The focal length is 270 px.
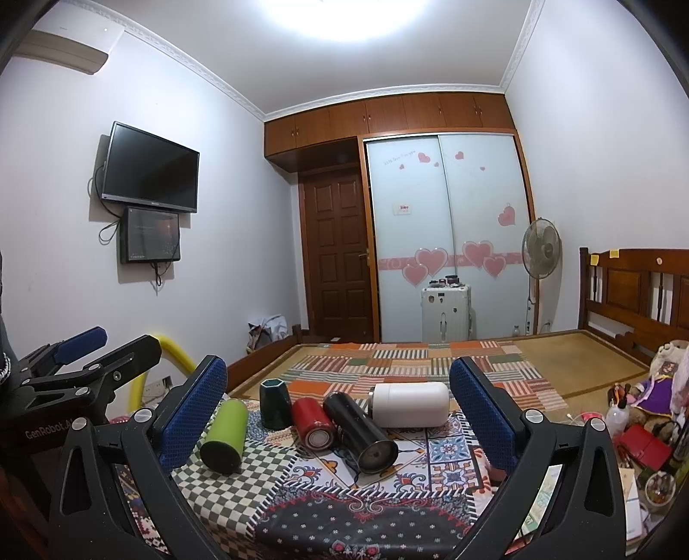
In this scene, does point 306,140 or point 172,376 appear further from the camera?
point 306,140

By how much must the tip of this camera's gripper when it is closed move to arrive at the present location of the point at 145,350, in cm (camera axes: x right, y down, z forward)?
(-10.5, -0.2, -1.6)

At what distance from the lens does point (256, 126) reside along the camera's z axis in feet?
7.49

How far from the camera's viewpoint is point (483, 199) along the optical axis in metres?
1.98

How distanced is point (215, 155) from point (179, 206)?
0.66m

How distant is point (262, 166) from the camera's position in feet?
8.04

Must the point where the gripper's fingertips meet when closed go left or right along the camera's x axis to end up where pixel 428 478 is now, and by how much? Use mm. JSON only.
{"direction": "right", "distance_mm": 124}

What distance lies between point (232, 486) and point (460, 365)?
0.37m

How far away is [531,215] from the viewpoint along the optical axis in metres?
1.84

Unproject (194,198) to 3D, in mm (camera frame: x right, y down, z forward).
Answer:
(-919, -562, 1472)

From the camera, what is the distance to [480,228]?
202.3cm

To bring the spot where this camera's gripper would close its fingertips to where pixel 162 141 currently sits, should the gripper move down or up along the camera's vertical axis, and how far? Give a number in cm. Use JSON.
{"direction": "up", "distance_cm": 88.8}

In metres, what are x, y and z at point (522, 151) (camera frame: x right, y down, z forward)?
(1.706, -1.233, 1.767)

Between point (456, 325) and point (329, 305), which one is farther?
point (329, 305)

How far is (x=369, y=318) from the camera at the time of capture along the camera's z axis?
2.98 meters

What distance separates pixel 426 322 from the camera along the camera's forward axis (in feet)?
6.23

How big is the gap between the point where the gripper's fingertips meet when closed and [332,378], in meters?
1.05

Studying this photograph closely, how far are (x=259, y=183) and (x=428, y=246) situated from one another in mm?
1701

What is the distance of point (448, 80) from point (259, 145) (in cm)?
200.4

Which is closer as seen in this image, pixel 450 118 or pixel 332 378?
pixel 332 378

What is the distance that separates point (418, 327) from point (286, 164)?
223.2cm

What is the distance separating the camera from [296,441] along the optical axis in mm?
408

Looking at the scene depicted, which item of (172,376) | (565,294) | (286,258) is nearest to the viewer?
(172,376)

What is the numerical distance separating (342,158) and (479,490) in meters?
3.00

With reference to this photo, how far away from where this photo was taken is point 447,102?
1.92 m

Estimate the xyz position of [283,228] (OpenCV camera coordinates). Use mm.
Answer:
(-602, -652, 2925)

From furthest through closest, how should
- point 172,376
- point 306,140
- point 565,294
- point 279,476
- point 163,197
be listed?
point 306,140 > point 565,294 > point 172,376 > point 163,197 > point 279,476
